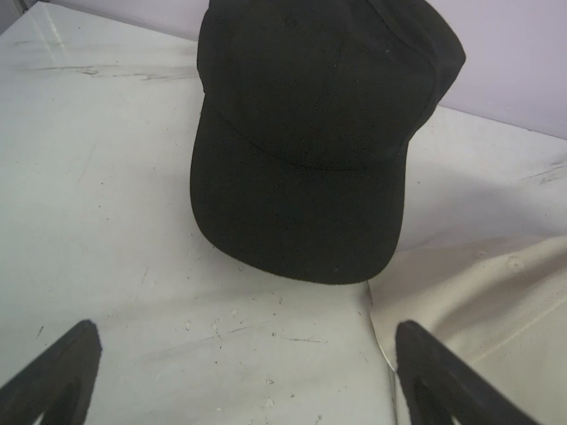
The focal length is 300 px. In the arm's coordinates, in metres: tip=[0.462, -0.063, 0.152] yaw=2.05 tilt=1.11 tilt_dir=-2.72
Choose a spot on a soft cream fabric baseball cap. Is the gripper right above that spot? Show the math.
Soft cream fabric baseball cap: at (561, 313)
Spot straight below the gripper: (226, 372)
Offset right in the picture ≈ 0.165 m
Offset up in the picture ≈ 0.019 m
Picture right, in the arm's axes = (cos(yaw), sin(yaw)) = (cos(2.05), sin(2.05)) = (-0.461, 0.887)
Picture up, in the arm's axes = (-sin(yaw), cos(yaw)) = (-0.887, -0.461)
Move = offset right × picture right + offset up × picture up = 0.165 × (-0.461, 0.887) + 0.019 × (-0.887, -0.461) = (-0.093, 0.138) m
Target = tip + move = (0.462, -0.063) + (-0.093, 0.138) = (0.369, 0.075) m
Distance to move = √((-0.093)² + 0.138²) = 0.166 m
Lined up (within 0.02 m)? 0.166 ≥ 0.02, so no
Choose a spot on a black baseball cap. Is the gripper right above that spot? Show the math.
Black baseball cap: at (330, 57)
Spot straight below the gripper: (226, 372)
Offset right in the picture ≈ 0.051 m
Offset up in the picture ≈ 0.150 m
Picture right, in the arm's axes = (cos(yaw), sin(yaw)) = (cos(2.05), sin(2.05)) = (-0.461, 0.887)
Picture up, in the arm's axes = (-sin(yaw), cos(yaw)) = (-0.887, -0.461)
Move = offset right × picture right + offset up × picture up = 0.051 × (-0.461, 0.887) + 0.150 × (-0.887, -0.461) = (-0.157, -0.024) m
Target = tip + move = (0.462, -0.063) + (-0.157, -0.024) = (0.305, -0.087) m
Distance to move = √((-0.157)² + (-0.024)²) = 0.159 m
Lined up (within 0.02 m)? 0.159 ≥ 0.02, so no
